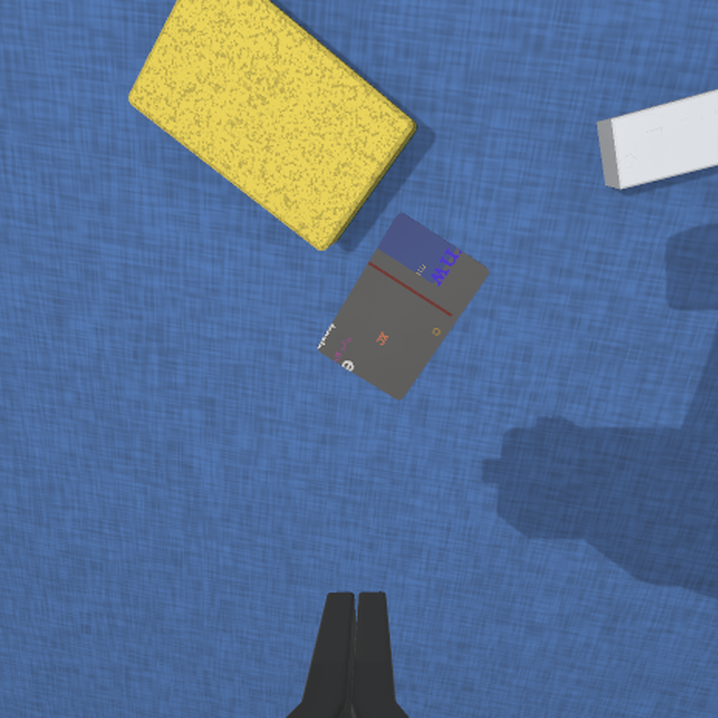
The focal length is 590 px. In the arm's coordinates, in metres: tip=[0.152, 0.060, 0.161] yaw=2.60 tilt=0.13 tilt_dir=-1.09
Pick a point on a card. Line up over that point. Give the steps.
Card: at (403, 307)
Going straight down, the gripper lands at: (422, 345)
Error right in the picture ≈ -0.009 m
Error up in the picture ≈ 0.021 m
Picture right, in the arm's axes = (cos(yaw), sin(yaw)) = (cos(2.60), sin(2.60)) = (-0.857, 0.516)
Picture up, in the arm's axes = (-sin(yaw), cos(yaw)) = (-0.516, -0.857)
Move = error right × picture right + error up × picture up = -0.009 × (-0.857, 0.516) + 0.021 × (-0.516, -0.857) = (-0.003, -0.023) m
Goal = tip + move = (0.152, 0.060) + (-0.003, -0.023) = (0.149, 0.037) m
Distance to move = √((-0.003)² + (-0.023)²) = 0.023 m
Lined up before moving (within 0.02 m)? 0.023 ≥ 0.02, so no
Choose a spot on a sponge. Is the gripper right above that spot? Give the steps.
Sponge: at (271, 112)
Going straight down, the gripper lands at: (422, 345)
Error right in the picture ≈ -0.061 m
Error up in the picture ≈ 0.113 m
Picture right, in the arm's axes = (cos(yaw), sin(yaw)) = (cos(2.60), sin(2.60)) = (-0.857, 0.516)
Picture up, in the arm's axes = (-sin(yaw), cos(yaw)) = (-0.516, -0.857)
Move = error right × picture right + error up × picture up = -0.061 × (-0.857, 0.516) + 0.113 × (-0.516, -0.857) = (-0.006, -0.128) m
Goal = tip + move = (0.152, 0.060) + (-0.006, -0.128) = (0.146, -0.068) m
Distance to move = √((-0.006)² + (-0.128)²) = 0.128 m
Lined up (within 0.02 m)? 0.128 ≥ 0.02, so no
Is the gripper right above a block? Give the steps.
Block: at (692, 133)
Going straight down, the gripper lands at: (422, 345)
Error right in the picture ≈ 0.111 m
Error up in the picture ≈ 0.099 m
Picture right, in the arm's axes = (cos(yaw), sin(yaw)) = (cos(2.60), sin(2.60)) = (-0.857, 0.516)
Picture up, in the arm's axes = (-sin(yaw), cos(yaw)) = (-0.516, -0.857)
Move = error right × picture right + error up × picture up = 0.111 × (-0.857, 0.516) + 0.099 × (-0.516, -0.857) = (-0.146, -0.028) m
Goal = tip + move = (0.152, 0.060) + (-0.146, -0.028) = (0.006, 0.032) m
Distance to move = √((-0.146)² + (-0.028)²) = 0.149 m
Lined up (within 0.02 m)? 0.149 ≥ 0.02, so no
